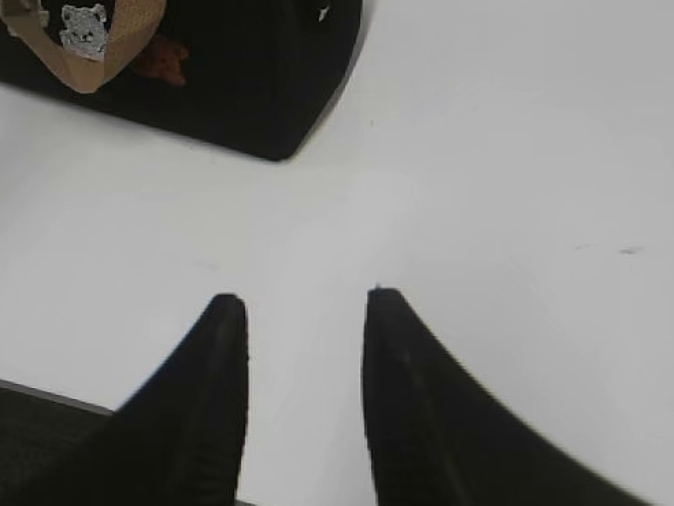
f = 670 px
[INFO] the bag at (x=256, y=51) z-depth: 362 mm.
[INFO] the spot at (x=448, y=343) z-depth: 361 mm.
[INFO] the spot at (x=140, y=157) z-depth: 423 mm.
